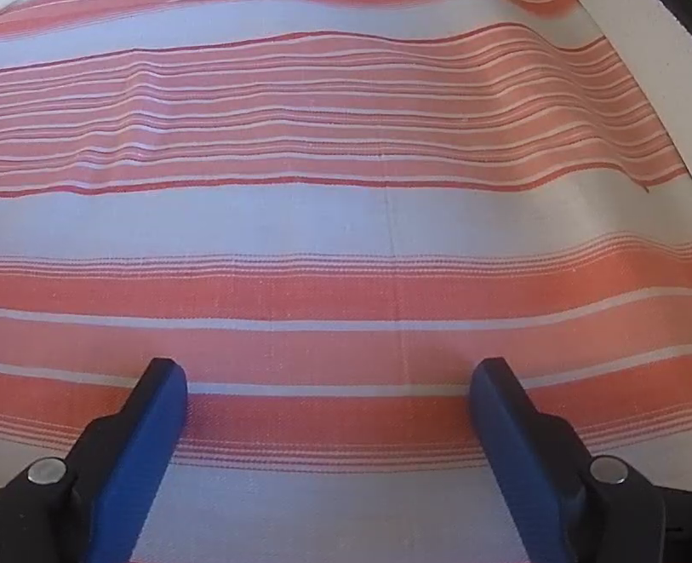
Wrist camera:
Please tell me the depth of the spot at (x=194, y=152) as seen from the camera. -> 163 millimeters.
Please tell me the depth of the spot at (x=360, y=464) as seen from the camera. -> 112 millimeters.
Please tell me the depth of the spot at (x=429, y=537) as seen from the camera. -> 102 millimeters.
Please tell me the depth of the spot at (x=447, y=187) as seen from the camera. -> 154 millimeters.
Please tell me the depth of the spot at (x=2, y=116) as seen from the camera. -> 176 millimeters.
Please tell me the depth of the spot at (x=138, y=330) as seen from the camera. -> 129 millimeters.
